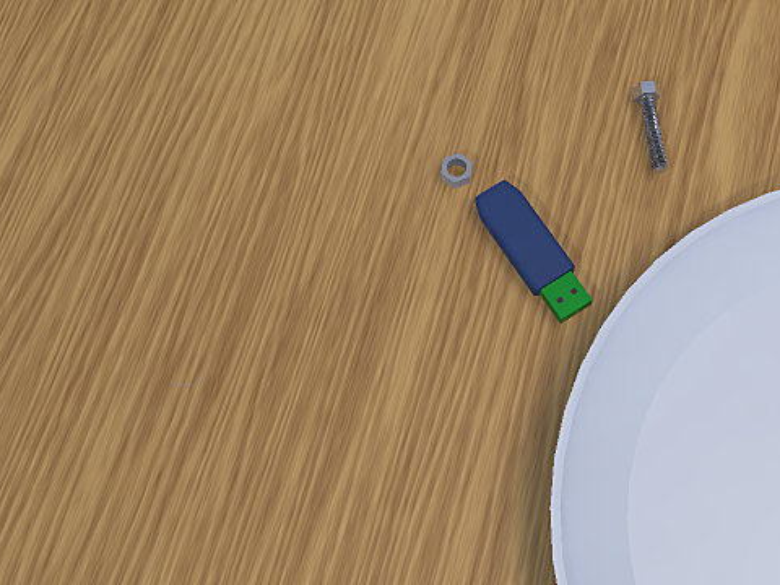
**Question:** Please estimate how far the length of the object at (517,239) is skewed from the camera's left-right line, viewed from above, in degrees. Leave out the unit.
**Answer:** 59

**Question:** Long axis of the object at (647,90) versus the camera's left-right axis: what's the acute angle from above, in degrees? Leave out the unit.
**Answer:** 86

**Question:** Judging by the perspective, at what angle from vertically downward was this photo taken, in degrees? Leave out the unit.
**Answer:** 20

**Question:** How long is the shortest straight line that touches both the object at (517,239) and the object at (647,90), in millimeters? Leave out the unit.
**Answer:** 41

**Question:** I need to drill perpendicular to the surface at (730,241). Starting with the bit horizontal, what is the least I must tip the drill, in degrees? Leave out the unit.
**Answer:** 47

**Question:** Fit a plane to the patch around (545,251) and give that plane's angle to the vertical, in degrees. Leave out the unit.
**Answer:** 90

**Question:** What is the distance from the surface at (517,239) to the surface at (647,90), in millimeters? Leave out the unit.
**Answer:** 70

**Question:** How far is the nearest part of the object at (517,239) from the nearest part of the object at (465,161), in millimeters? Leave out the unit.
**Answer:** 8

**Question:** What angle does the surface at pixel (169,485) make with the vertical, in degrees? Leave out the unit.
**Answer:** 90

